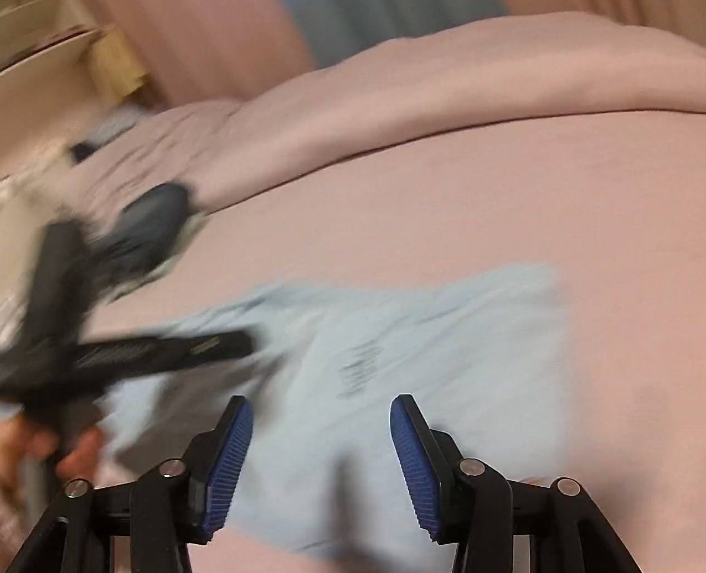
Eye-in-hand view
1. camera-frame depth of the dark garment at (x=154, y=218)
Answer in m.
It's 0.549 m away.
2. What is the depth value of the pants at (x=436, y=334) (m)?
Looks like 0.211 m.
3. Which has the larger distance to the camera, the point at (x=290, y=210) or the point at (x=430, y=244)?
That's the point at (x=290, y=210).
